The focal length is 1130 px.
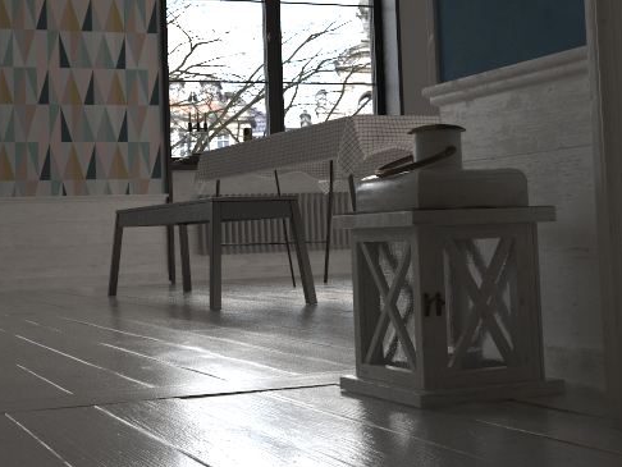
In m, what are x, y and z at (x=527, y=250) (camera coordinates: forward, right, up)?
(2.00, 0.37, -0.03)

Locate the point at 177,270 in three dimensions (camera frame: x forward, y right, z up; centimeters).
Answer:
(785, -93, -26)

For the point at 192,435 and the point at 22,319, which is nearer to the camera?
the point at 192,435

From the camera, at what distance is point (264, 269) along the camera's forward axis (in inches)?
320

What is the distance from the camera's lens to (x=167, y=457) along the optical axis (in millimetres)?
1516

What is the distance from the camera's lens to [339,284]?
6.51m

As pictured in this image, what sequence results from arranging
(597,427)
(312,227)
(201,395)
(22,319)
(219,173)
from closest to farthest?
(597,427)
(201,395)
(22,319)
(219,173)
(312,227)

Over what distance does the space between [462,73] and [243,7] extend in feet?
130

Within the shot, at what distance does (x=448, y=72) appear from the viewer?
2408mm

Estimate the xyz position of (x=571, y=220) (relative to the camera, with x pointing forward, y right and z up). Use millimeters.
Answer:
(2056, 462, 24)

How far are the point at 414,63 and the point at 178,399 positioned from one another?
6573mm

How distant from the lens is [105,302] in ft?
17.7

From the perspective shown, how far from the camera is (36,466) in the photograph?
148 centimetres

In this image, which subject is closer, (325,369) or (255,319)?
(325,369)

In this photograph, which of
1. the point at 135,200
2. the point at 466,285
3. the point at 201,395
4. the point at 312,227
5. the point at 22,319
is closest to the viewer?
the point at 466,285

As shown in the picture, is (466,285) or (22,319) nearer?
(466,285)

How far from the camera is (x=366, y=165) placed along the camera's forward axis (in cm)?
636

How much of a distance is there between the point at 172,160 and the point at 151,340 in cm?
457

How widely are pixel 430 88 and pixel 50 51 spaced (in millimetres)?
5249

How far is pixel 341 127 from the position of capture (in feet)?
15.8

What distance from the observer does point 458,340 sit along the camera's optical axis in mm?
1946

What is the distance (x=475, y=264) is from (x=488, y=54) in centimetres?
51

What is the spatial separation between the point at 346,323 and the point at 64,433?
206cm
